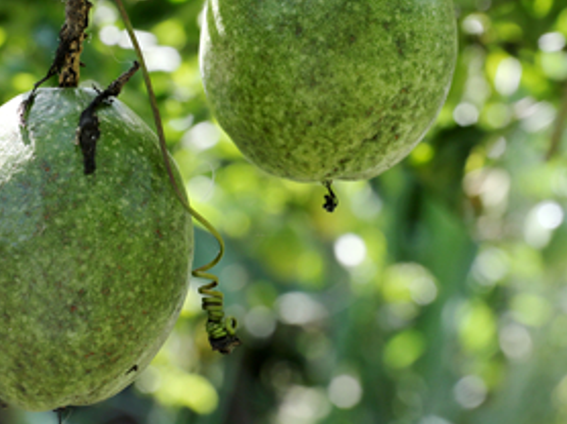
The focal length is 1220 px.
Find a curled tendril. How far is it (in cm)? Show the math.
Pixel: (217, 316)
Endpoints: (200, 268), (227, 353)
Apparent size = √((227 - 200)² + (353 - 268)²) = 89 px
True size ≈ 2.0 cm
Depth = focal length · true size / apparent size = 1220 · 2.0 / 89 = 27.4 cm
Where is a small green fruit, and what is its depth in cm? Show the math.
Pixel: (56, 253)
Endpoints: (52, 408), (64, 90)
Apparent size = √((64 - 52)² + (408 - 90)²) = 318 px
True size ≈ 6.9 cm
Depth = focal length · true size / apparent size = 1220 · 6.9 / 318 = 26.5 cm
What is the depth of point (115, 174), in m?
0.267
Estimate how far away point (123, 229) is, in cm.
26.5
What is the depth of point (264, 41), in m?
0.270
